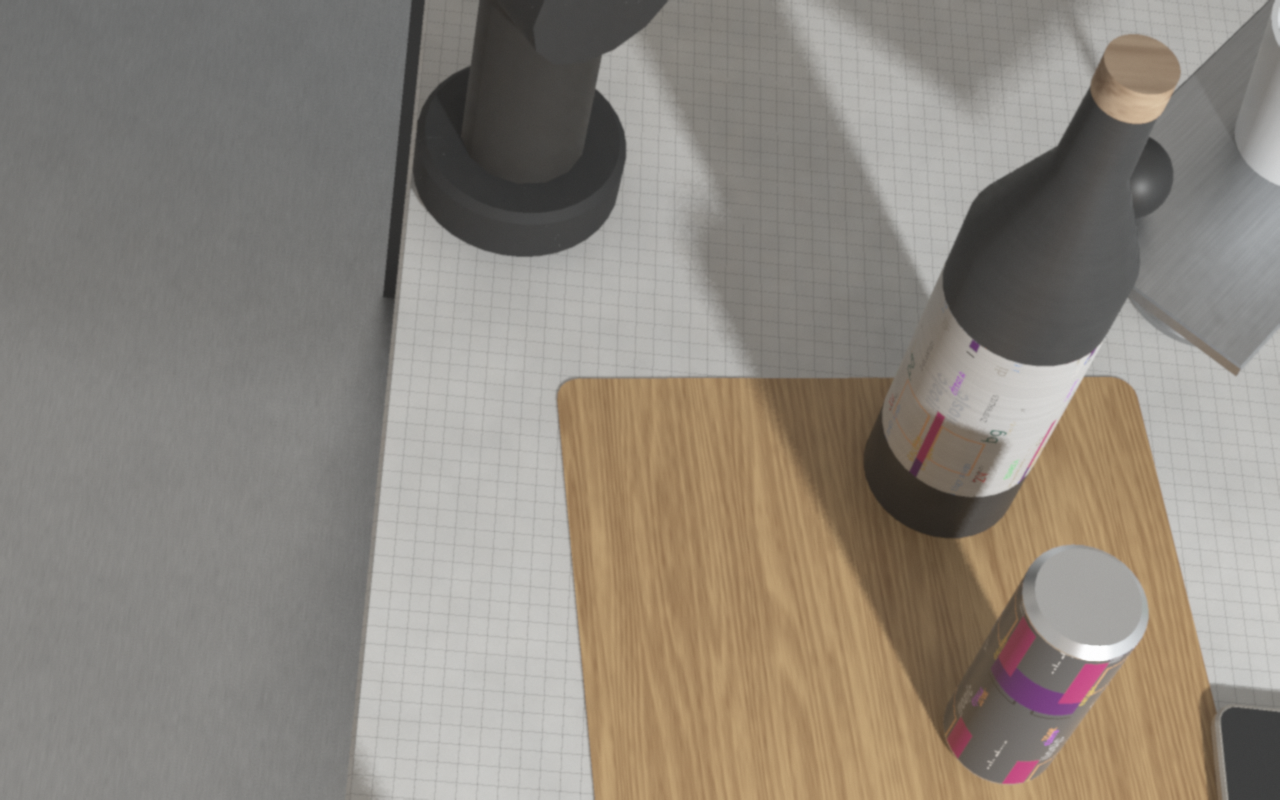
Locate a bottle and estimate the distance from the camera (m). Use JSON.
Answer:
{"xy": [1020, 310], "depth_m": 0.955}

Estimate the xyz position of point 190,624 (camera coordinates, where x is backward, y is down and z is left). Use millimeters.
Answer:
(-2045, 198, 396)

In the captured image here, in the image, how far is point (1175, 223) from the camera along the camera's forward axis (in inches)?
42.60

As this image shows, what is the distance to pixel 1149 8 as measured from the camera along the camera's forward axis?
4.332ft

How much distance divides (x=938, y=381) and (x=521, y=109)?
0.24m

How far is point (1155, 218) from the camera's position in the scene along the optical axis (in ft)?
3.55

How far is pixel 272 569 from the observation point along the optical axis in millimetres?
2086

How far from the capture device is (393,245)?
2191 mm

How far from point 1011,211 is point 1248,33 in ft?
0.92

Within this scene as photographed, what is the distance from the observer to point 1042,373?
988mm

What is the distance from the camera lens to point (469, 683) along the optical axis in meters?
1.03

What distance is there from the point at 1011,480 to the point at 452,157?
0.32 m

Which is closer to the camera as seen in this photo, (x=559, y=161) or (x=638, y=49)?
(x=559, y=161)

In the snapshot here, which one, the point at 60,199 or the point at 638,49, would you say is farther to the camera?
the point at 60,199

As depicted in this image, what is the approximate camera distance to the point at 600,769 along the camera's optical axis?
1.02m

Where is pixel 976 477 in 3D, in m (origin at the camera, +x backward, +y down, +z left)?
(-1.060, 0.035, -0.154)

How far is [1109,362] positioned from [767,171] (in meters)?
0.20

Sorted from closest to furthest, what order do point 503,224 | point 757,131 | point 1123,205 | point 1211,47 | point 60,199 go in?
1. point 1123,205
2. point 503,224
3. point 757,131
4. point 1211,47
5. point 60,199
